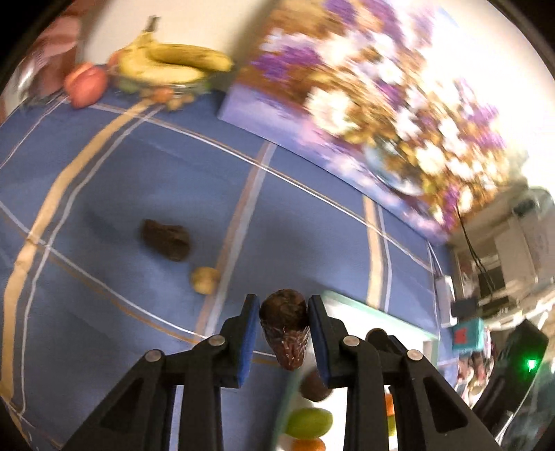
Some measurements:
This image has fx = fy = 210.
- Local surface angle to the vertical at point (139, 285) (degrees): 90
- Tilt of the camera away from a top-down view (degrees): 37
